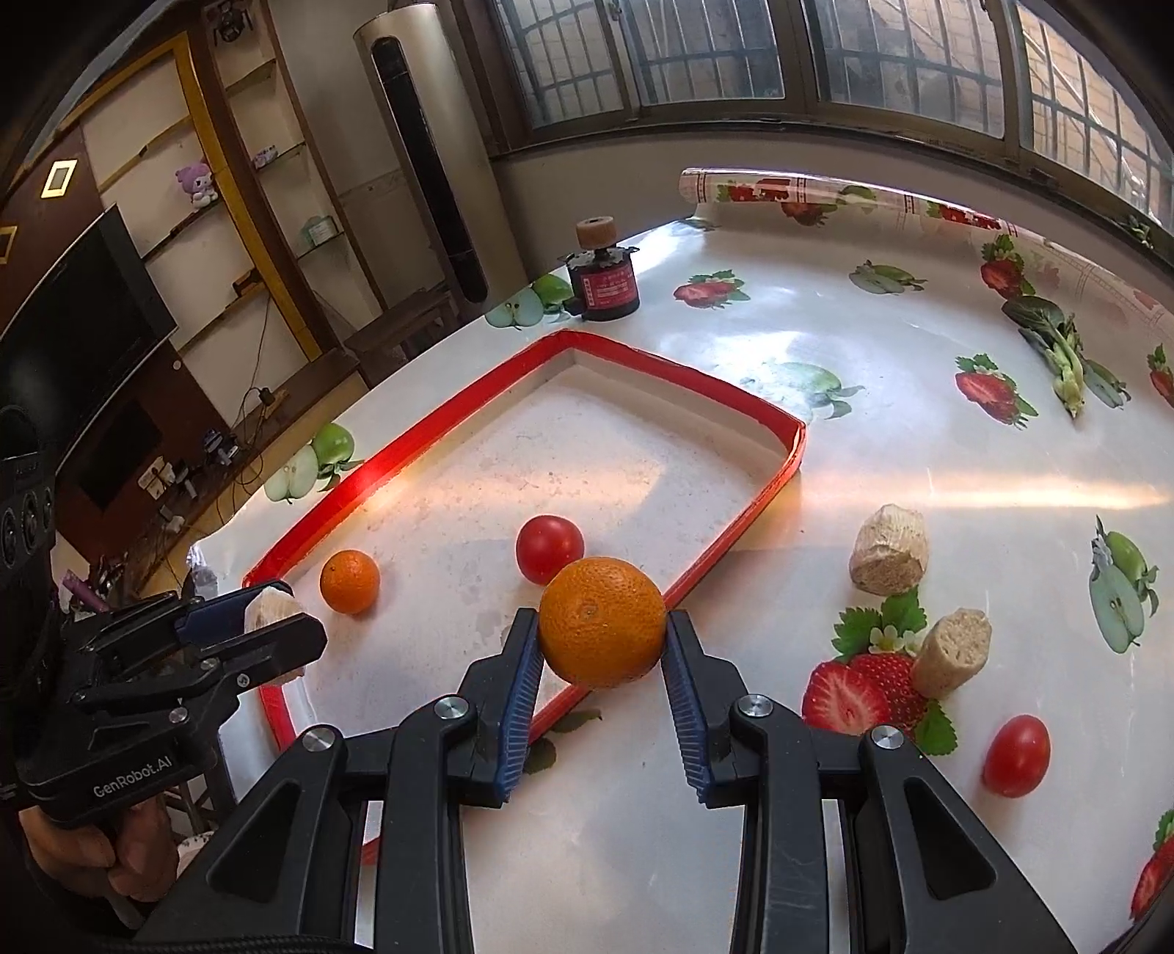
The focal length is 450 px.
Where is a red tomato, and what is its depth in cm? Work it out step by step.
Position in the image: (548, 541)
Opposite edges: (518, 566), (574, 524)
Apparent size = sqrt((574 - 518)**2 + (566 - 524)**2) = 70 px
True size ~ 3.2 cm
Depth = focal length * true size / apparent size = 450 * 3.2 / 70 = 20.6 cm
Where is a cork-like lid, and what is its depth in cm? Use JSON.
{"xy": [596, 233], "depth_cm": 32.6}
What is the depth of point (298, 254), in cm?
138.4
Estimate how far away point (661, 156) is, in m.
1.18
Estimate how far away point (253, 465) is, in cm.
133.0
